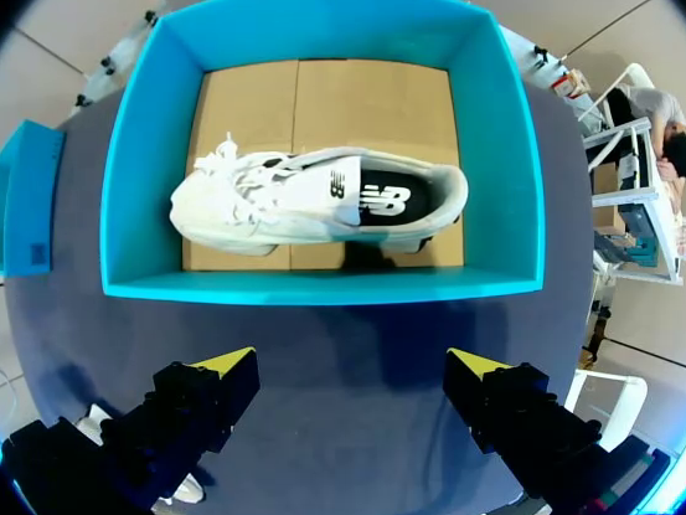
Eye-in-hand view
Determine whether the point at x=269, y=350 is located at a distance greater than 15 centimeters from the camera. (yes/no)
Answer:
Yes.
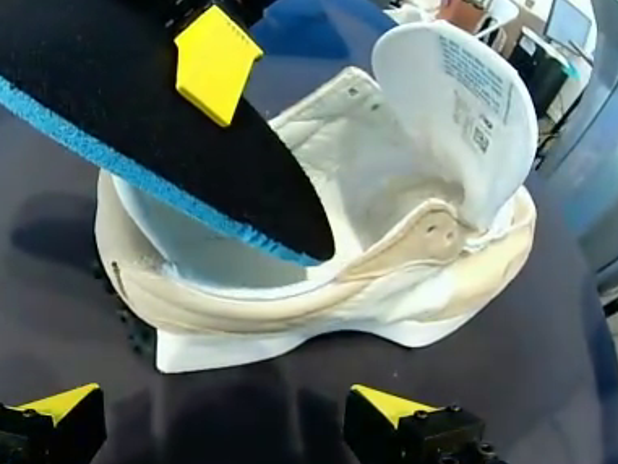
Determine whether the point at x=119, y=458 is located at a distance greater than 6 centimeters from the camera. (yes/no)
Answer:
Yes.
